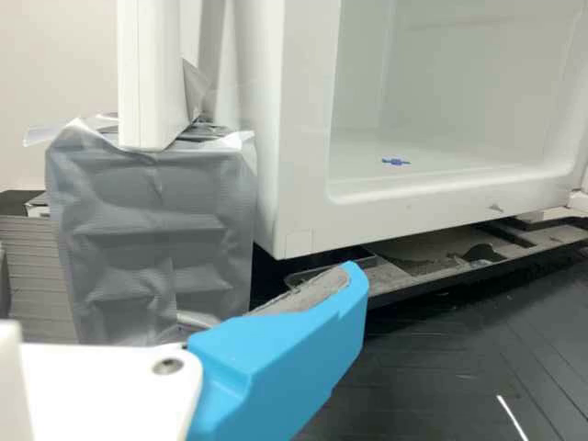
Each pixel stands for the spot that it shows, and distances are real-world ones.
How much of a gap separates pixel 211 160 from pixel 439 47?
1.215 ft

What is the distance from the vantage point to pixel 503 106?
403 millimetres

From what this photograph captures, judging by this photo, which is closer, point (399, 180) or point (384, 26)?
point (399, 180)

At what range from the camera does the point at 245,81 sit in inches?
8.96

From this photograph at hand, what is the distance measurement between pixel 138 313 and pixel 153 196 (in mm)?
69

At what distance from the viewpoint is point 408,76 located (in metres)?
0.503

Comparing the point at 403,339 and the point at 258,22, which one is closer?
the point at 258,22

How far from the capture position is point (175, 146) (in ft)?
0.659

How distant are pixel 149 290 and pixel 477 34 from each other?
0.408 m

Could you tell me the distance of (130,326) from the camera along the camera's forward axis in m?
0.224

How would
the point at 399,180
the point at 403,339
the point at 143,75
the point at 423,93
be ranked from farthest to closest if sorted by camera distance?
the point at 423,93 > the point at 399,180 > the point at 403,339 > the point at 143,75

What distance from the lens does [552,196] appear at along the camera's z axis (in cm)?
36.4

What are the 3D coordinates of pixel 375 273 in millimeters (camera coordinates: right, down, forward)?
(55, 38, 286)

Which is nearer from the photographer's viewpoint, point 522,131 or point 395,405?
point 395,405

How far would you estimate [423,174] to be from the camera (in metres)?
0.324

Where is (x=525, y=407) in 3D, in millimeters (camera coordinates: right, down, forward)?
(118, 98, 211)

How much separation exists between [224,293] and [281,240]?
47 millimetres

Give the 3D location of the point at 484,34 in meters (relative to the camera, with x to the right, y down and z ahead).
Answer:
(0.191, -0.190, 0.414)

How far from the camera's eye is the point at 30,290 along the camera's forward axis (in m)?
0.288

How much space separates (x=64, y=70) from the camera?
773 mm

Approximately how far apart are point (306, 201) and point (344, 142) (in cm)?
21.6

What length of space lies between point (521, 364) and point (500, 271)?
0.303ft

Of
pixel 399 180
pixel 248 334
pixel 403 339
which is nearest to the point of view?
pixel 248 334
